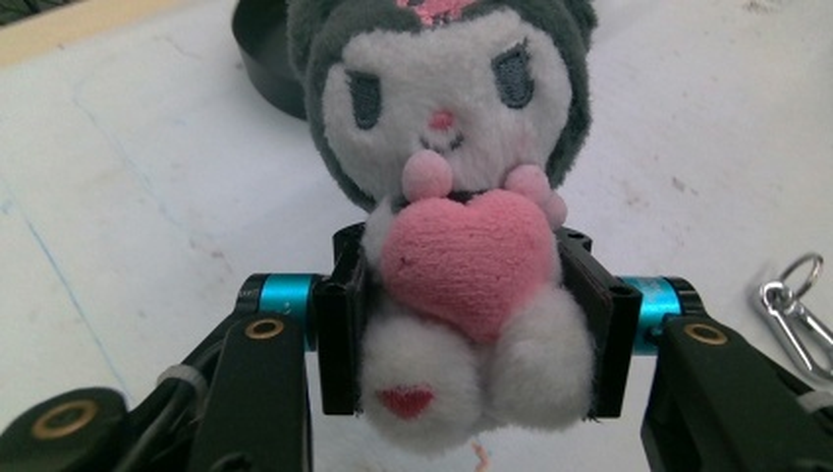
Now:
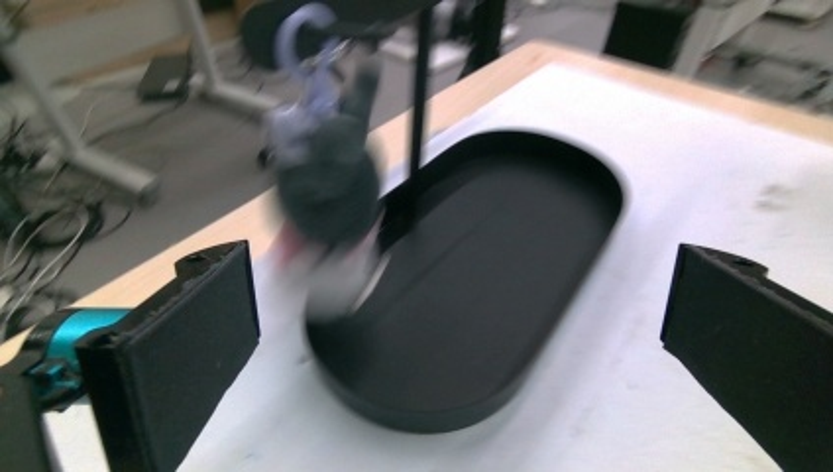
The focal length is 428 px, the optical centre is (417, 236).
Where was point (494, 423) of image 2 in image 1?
hidden
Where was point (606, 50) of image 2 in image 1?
out of view
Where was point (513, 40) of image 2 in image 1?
out of view
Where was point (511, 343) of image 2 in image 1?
hidden
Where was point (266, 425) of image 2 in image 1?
[196, 106]
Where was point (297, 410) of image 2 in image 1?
[226, 99]
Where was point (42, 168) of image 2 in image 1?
out of view
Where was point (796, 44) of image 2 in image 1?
out of view
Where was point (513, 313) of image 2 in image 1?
hidden
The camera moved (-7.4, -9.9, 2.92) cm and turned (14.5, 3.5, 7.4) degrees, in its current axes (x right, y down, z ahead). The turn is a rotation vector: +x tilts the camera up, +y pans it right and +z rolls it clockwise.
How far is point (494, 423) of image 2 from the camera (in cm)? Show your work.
Match in image 1: hidden, so can't triangulate
Depth: about 23.6 cm
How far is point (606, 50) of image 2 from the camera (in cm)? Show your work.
Match in image 1: out of view, so can't triangulate
Depth: about 194.8 cm
